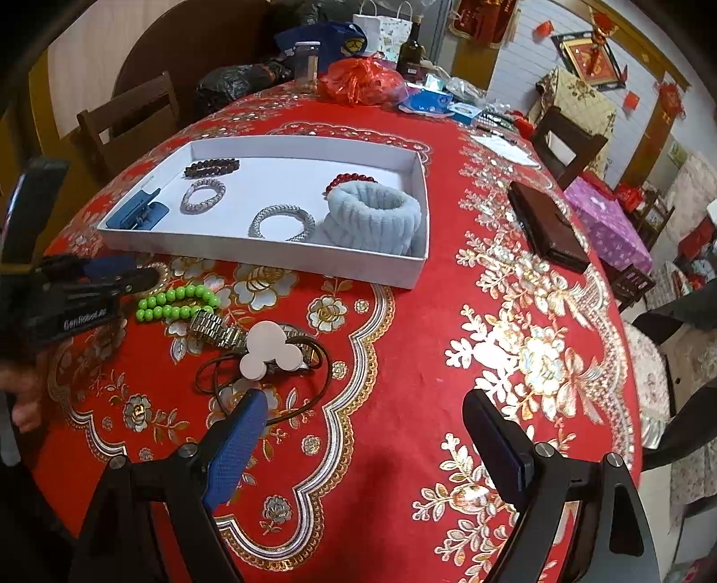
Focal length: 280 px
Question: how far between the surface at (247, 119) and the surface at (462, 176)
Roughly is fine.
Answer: 452 mm.

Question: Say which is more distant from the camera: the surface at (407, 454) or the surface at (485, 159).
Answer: The surface at (485, 159).

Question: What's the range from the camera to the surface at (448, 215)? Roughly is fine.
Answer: 282 mm.

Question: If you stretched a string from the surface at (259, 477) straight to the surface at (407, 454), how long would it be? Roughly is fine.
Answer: 87 mm.

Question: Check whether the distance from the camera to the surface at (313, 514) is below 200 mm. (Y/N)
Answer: Y.

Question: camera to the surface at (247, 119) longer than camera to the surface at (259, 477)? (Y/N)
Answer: Y.

